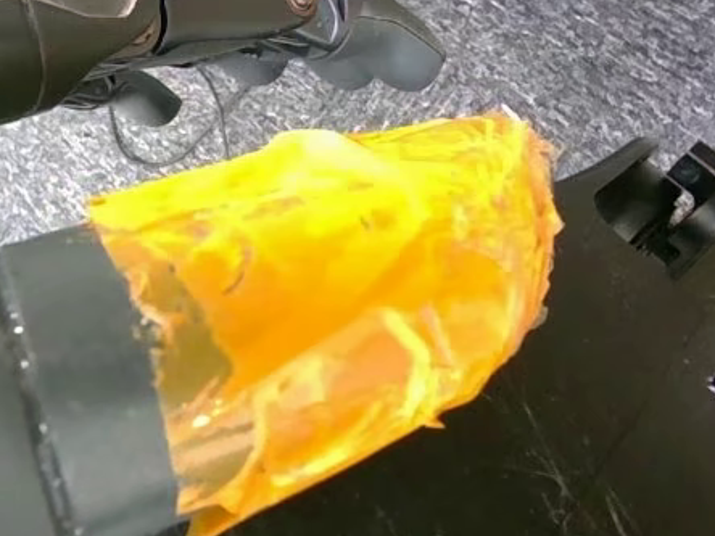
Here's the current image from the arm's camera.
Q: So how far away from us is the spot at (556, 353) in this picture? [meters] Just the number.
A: 0.14
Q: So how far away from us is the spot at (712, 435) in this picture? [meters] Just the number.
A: 0.14
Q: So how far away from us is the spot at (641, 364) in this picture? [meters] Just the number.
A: 0.15
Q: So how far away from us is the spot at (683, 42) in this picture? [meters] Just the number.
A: 0.64
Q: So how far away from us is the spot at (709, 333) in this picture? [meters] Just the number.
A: 0.17
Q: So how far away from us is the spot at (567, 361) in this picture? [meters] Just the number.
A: 0.14
